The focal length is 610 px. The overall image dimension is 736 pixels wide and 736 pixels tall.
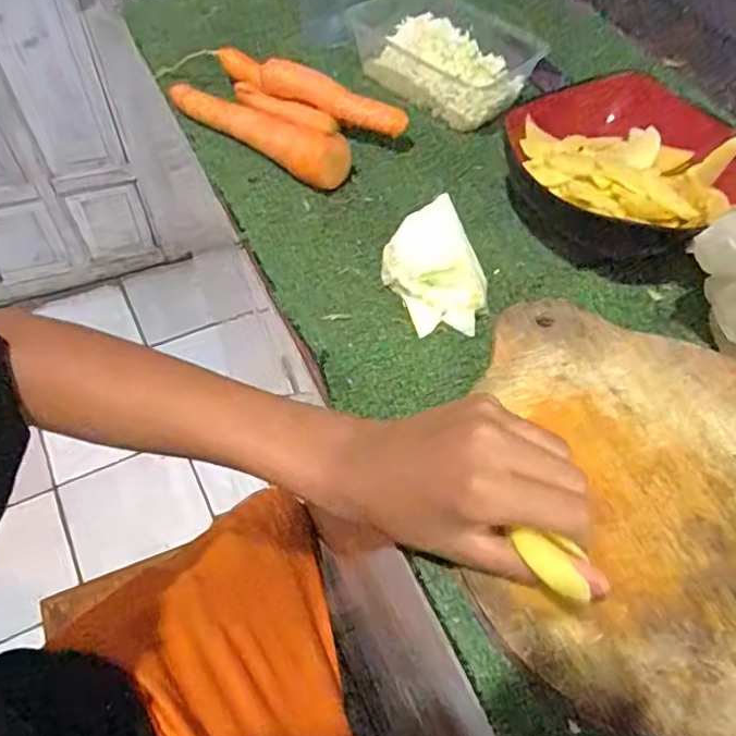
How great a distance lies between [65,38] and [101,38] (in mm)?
69

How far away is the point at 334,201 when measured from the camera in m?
0.501

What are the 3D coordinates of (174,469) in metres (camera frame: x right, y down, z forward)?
(-0.470, 0.249, 1.477)

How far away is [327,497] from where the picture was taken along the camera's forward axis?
12.23 inches

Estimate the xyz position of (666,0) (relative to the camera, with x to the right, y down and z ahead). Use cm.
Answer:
(33.8, -41.4, 70.6)

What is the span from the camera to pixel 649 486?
33.2 cm

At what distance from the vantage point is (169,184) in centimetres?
160.5

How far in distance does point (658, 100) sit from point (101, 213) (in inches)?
58.43

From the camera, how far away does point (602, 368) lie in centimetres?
38.2

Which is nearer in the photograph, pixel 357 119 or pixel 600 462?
pixel 600 462

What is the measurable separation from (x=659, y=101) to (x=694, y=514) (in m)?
0.324

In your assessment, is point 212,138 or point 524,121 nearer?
point 524,121

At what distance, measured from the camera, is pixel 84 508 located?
1.442 meters

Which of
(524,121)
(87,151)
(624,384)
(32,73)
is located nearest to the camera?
(624,384)

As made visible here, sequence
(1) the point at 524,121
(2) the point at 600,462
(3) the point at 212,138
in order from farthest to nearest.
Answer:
(3) the point at 212,138 > (1) the point at 524,121 > (2) the point at 600,462

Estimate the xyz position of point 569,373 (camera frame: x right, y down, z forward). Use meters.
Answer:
(0.126, 0.004, 0.379)

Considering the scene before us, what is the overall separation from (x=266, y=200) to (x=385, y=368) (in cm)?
19.1

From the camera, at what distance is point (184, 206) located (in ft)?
5.498

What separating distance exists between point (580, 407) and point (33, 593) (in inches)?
41.03

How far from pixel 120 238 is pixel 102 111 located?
0.363 m

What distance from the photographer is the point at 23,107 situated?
1.387 meters

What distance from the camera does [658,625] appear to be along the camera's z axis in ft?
0.938
